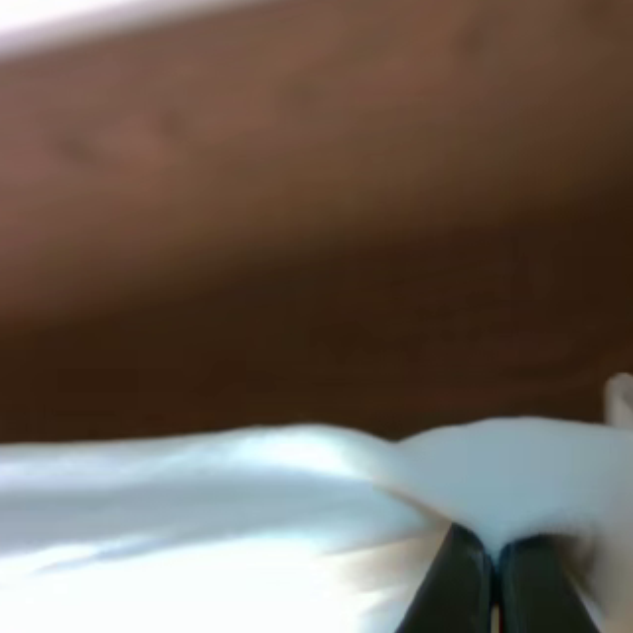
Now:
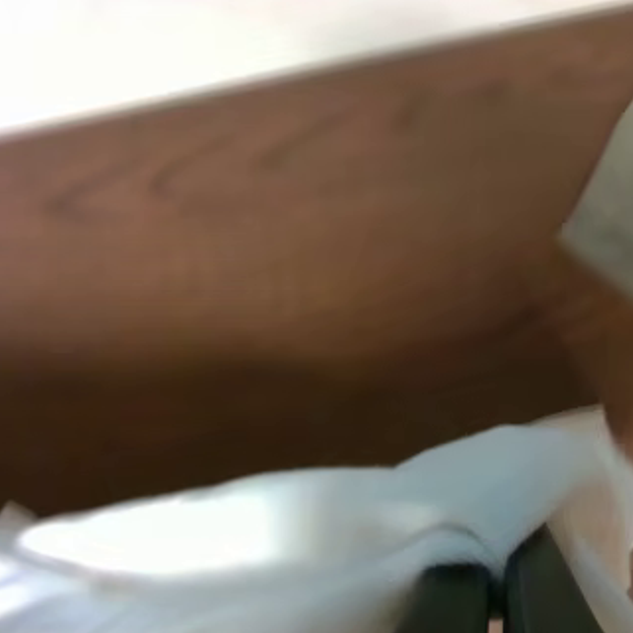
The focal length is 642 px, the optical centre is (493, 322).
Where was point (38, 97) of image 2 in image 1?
[31, 2]
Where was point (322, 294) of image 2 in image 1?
[348, 286]
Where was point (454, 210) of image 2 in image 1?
[524, 181]
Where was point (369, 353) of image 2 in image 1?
[398, 372]
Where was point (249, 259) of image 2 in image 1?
[266, 229]
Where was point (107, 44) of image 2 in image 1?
out of view
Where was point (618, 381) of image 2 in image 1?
out of view
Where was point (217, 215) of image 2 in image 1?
[234, 167]
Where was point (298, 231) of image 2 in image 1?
[326, 196]
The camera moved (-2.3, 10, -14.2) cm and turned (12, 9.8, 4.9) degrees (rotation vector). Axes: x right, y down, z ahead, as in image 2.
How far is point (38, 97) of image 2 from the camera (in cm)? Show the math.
In image 1: (31, 2)
Lens distortion: small
With the camera's turn undone = (31, 2) rotated by (-12, -9.8, -4.9) degrees = (-137, 168)
Shift in x = -137 - 38 = -175 px
Pixels from centre = -137 - 493 = -630 px
Depth = (focal length * move right - pixels from centre * move ahead) / shift = (642 * (-2.3) - (-630) * (-14.2)) / (-175) = (-1476.6 - 8946) / (-175) = -10422.6 / (-175) = 59.6 cm
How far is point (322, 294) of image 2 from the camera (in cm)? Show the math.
In image 1: (348, 286)
Lens distortion: small
With the camera's turn undone = (348, 286) rotated by (-12, -9.8, -4.9) degrees = (227, 442)
Shift in y = 442 - 294 = 148 px
Pixels from centre = 442 - 322 = 120 px
Depth = (focal length * move down - pixels from centre * move ahead) / shift = (642 * 10 - 120 * (-14.2)) / 148 = (6420 - (-1704)) / 148 = 8124 / 148 = 54.9 cm
